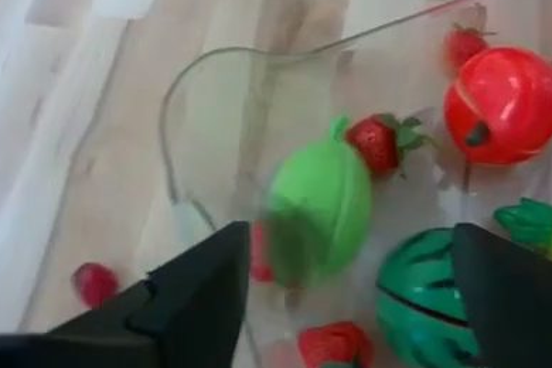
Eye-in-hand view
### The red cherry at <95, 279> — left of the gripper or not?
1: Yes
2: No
1

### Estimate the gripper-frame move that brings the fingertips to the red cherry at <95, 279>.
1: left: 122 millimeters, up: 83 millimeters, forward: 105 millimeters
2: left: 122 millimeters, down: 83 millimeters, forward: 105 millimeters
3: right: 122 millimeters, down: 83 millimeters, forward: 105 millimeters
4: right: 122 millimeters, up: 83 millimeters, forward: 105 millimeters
2

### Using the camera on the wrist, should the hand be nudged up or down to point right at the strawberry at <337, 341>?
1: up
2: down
2

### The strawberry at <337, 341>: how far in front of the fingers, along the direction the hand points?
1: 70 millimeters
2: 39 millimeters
1

